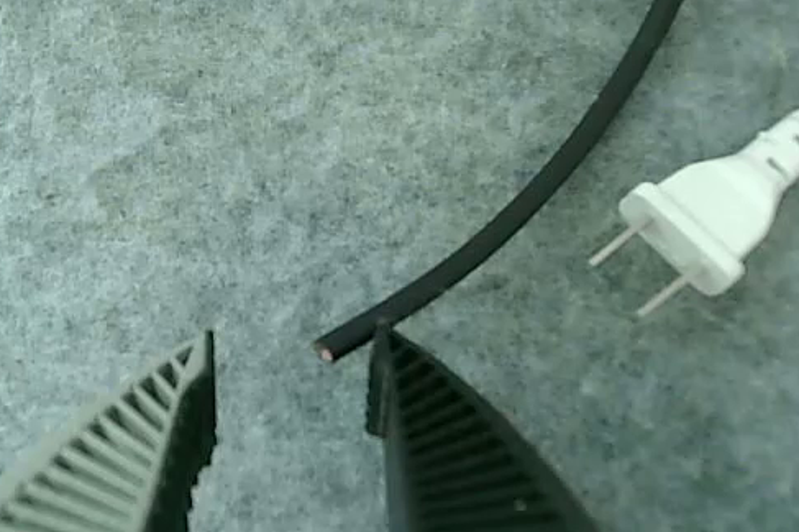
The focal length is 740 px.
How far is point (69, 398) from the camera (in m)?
0.16
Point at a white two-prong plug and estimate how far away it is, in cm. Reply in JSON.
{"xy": [696, 209], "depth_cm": 13.8}
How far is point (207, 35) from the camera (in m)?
0.18
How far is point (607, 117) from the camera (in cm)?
15.4
